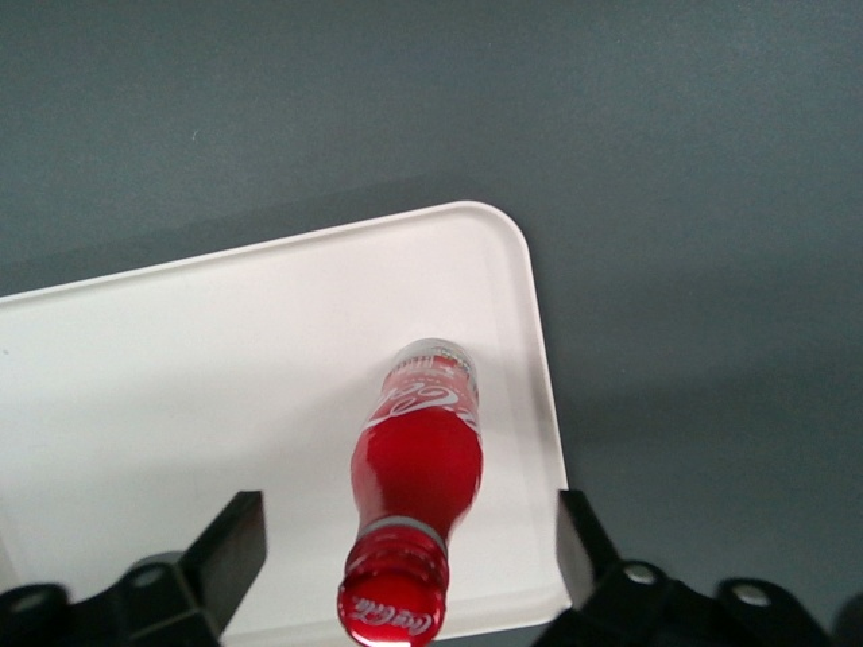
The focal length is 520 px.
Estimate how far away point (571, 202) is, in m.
0.293
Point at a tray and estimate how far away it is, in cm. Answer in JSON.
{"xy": [169, 387], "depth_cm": 31.7}
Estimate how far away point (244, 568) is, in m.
0.127
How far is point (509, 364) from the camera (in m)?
0.309
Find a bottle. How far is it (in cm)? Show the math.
Pixel: (418, 454)
Opposite edges: (352, 479), (467, 508)
Size in pixels = √((467 − 352)² + (508 − 479)²) = 119 px
Actual size ≈ 4.3 cm
Depth = focal length × actual size ÷ size in pixels = 520 × 4.3 ÷ 119 = 18.8 cm
